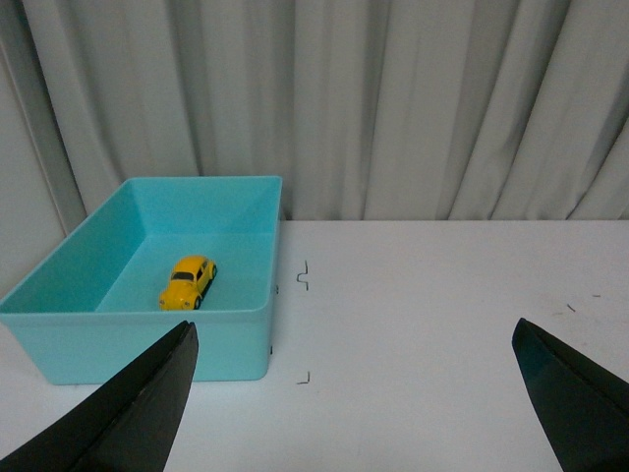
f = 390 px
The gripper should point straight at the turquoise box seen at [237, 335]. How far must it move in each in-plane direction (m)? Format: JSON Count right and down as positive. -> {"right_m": -0.077, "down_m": 0.178}
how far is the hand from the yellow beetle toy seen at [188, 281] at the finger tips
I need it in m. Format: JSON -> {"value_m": 0.392}
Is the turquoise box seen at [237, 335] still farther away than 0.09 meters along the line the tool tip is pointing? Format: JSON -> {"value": true}
